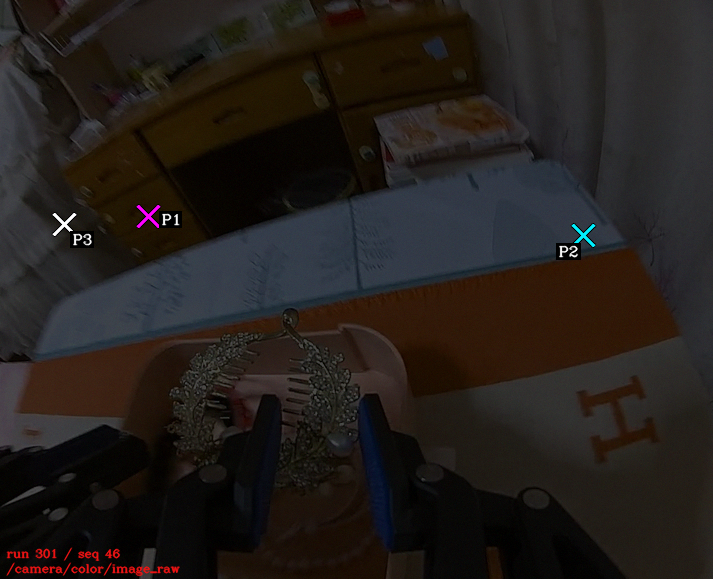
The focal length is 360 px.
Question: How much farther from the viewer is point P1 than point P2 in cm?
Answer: 72.4 cm

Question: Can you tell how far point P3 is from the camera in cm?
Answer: 88.6 cm

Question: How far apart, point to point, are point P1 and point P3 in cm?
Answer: 32.9 cm

